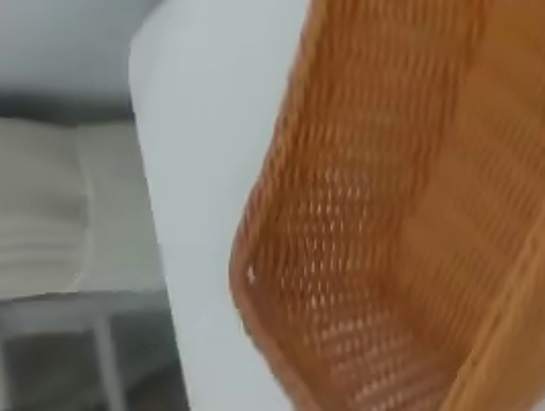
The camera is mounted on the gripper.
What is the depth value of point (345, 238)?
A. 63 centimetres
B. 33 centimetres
A
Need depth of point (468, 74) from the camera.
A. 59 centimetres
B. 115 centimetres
A
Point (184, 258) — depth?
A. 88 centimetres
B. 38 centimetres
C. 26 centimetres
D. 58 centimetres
A
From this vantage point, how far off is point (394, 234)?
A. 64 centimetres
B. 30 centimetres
A
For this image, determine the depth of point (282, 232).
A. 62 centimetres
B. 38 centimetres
A
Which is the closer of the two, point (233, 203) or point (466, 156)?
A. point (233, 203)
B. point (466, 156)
B
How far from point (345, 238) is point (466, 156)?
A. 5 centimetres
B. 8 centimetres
B
